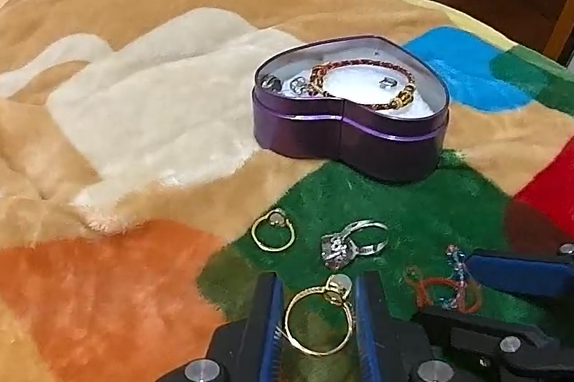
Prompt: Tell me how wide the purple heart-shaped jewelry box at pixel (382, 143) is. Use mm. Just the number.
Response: 101

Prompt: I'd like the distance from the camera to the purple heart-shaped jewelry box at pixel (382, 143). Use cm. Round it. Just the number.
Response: 20

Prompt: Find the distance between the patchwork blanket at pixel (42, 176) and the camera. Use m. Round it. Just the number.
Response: 0.20

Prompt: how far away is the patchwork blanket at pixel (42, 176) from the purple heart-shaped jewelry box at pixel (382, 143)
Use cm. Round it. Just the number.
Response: 17

